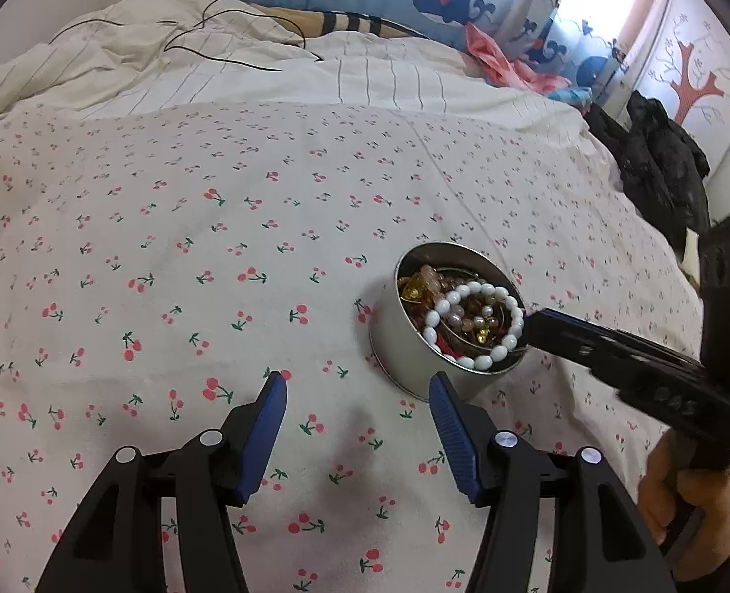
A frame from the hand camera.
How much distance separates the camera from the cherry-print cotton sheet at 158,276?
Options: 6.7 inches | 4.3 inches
6.7 inches

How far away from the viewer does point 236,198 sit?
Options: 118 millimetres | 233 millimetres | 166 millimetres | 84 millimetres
233 millimetres

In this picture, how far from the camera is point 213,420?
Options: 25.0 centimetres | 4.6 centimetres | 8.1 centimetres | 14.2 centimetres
14.2 centimetres

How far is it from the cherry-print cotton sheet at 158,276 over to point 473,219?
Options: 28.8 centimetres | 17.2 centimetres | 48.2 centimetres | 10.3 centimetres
28.8 centimetres

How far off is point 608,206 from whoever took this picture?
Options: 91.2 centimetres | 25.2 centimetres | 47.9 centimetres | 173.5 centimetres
47.9 centimetres

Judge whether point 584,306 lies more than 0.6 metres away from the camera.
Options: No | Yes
No

